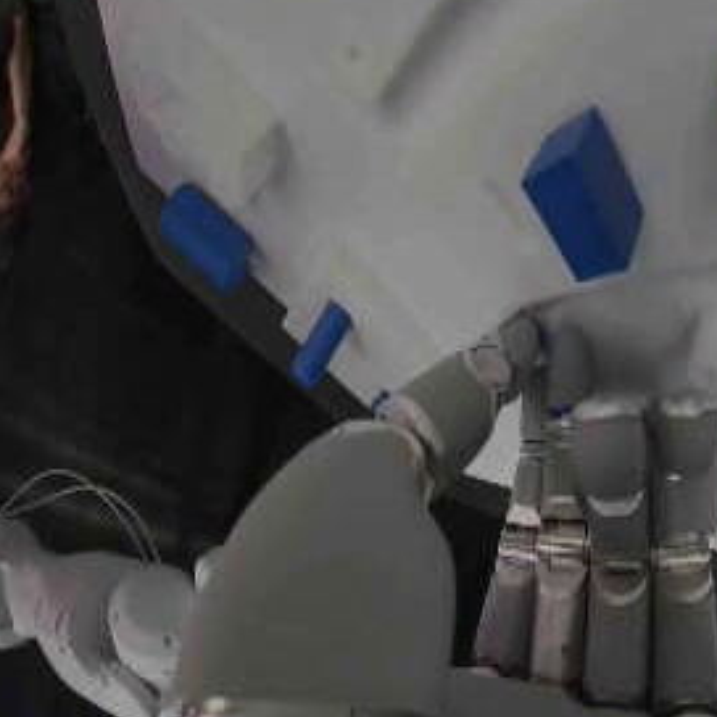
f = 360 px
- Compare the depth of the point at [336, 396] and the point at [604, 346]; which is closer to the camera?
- the point at [604, 346]
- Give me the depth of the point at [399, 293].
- 6.4in
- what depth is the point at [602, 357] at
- 4.0in
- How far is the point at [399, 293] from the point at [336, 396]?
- 11.1in
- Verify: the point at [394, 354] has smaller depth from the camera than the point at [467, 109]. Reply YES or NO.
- NO
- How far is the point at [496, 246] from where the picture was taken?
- 3.8in
